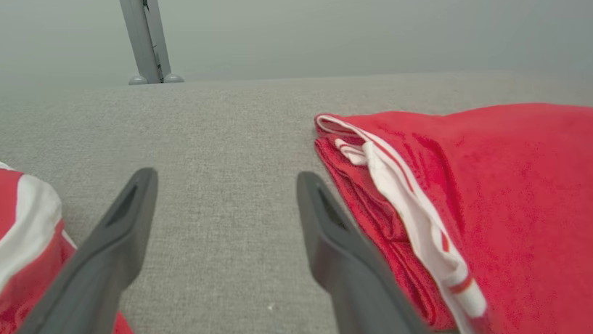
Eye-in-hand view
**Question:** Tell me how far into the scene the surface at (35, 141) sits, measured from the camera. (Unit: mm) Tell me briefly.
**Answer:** Looks like 265 millimetres.

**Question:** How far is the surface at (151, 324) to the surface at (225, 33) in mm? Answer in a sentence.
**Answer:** It comes to 546 millimetres.

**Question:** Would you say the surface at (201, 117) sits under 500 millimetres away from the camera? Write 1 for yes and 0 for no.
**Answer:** 1

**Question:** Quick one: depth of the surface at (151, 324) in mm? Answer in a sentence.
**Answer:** It's roughly 160 millimetres from the lens.

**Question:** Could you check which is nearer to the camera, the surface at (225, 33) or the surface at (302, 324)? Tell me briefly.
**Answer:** The surface at (302, 324).

